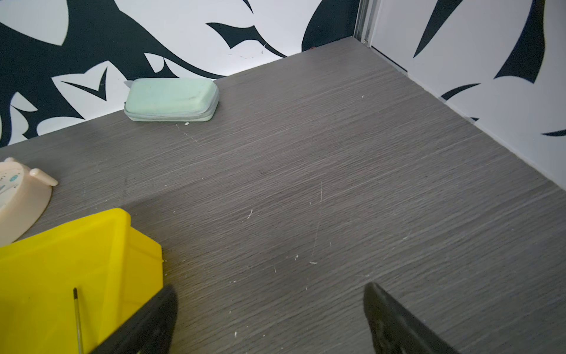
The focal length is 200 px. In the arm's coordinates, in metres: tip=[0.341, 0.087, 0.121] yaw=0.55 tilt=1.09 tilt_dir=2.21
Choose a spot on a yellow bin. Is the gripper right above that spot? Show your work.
Yellow bin: at (91, 255)
Where the gripper would land: (292, 307)
Offset right in the picture ≈ -0.198 m
Offset up in the picture ≈ 0.044 m
Picture right, in the arm's axes = (cos(yaw), sin(yaw)) = (cos(0.55), sin(0.55)) = (0.853, 0.523)
Picture up, in the arm's axes = (-sin(yaw), cos(yaw)) = (-0.523, 0.853)
Move = offset right × picture right + offset up × picture up = -0.198 × (0.853, 0.523) + 0.044 × (-0.523, 0.853) = (-0.192, -0.066) m
Goal = tip + move = (0.341, 0.087) + (-0.192, -0.066) = (0.149, 0.021) m
Length of the move = √((-0.192)² + (-0.066)²) = 0.203 m
Lined up (within 0.02 m)? 0.203 ≥ 0.02, so no
